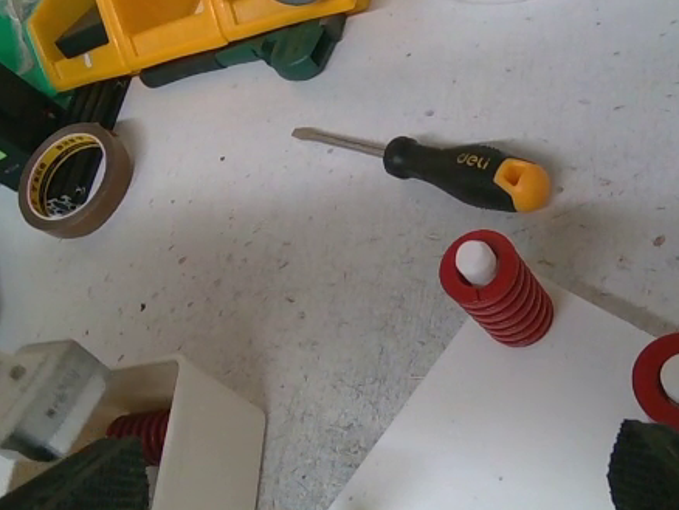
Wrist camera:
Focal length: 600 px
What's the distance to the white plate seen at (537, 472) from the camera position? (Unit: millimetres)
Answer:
about 239 mm
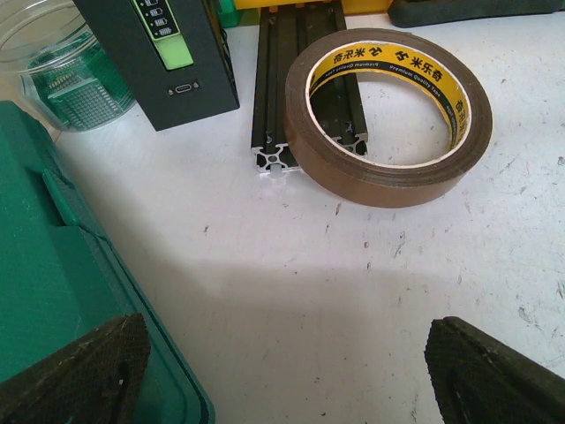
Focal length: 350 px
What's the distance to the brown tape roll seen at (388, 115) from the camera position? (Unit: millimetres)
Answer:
about 204 mm
